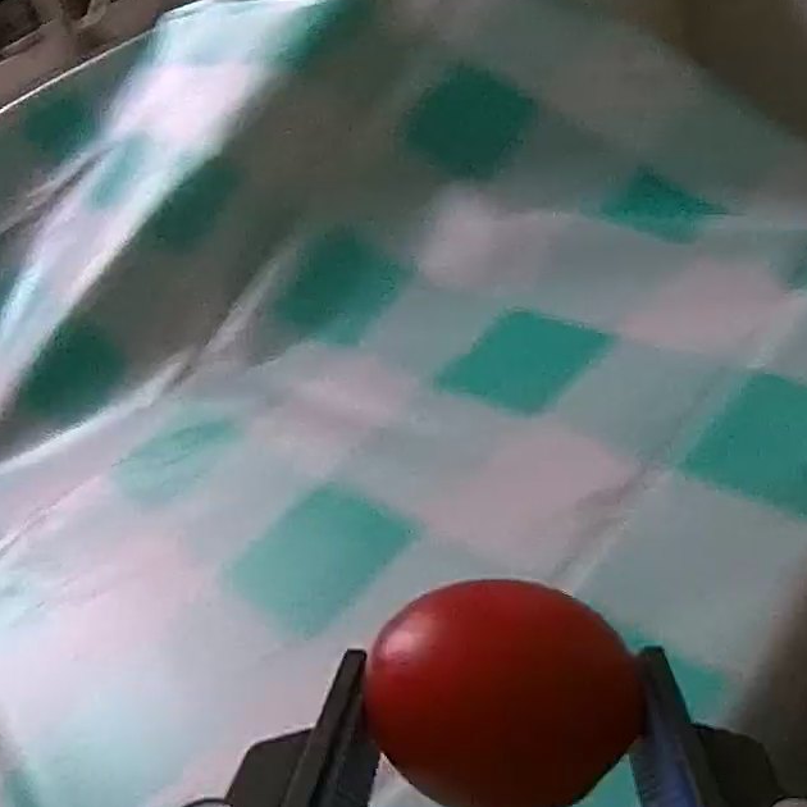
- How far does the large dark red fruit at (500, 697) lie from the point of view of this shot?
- 10.0 centimeters
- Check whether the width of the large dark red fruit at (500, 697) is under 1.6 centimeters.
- no
